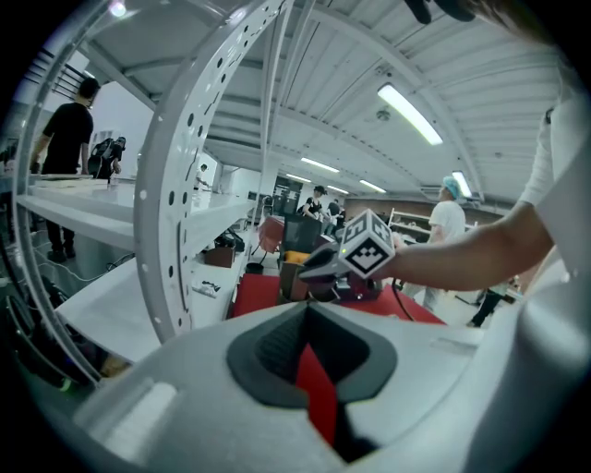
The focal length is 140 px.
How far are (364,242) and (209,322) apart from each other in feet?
1.633

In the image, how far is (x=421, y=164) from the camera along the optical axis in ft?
8.336

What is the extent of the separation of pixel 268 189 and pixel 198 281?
4.857 meters

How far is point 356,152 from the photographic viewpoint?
3.230 meters

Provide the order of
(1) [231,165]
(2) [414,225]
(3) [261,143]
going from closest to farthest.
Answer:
(3) [261,143] < (1) [231,165] < (2) [414,225]

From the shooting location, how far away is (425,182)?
3271 millimetres

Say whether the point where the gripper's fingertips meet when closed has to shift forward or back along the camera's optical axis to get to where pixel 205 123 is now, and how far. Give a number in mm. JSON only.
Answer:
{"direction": "back", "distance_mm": 23}

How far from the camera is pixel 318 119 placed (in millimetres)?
2292

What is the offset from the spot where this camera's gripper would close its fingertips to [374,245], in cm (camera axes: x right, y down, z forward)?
(9.5, -3.7, 7.8)

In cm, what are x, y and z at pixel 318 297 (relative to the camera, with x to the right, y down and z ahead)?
(4.4, 18.1, 37.6)

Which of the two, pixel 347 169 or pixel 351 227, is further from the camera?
pixel 347 169

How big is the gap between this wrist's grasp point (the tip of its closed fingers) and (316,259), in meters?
0.209

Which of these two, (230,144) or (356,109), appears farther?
(356,109)

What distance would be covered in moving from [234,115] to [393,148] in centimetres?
329.7

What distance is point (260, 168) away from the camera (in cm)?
150.0

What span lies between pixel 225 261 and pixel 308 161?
3.691 metres

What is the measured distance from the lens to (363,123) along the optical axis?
204.2 cm

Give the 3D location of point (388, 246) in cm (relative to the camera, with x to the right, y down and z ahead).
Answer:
(12.7, 1.8, 18.7)

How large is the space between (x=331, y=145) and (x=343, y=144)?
374 millimetres

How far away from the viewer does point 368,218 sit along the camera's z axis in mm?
207

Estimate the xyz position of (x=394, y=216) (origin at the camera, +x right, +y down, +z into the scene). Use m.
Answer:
(3.477, -0.654, 4.695)

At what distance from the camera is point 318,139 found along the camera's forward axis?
10.119 feet

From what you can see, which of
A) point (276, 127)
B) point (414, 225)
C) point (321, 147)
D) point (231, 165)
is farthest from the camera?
point (414, 225)

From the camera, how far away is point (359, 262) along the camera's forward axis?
0.672 ft

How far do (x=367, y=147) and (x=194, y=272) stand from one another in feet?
11.889

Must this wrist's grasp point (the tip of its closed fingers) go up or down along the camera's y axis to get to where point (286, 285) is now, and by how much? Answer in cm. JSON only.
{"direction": "down", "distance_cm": 8.2}

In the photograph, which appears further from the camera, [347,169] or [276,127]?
[347,169]
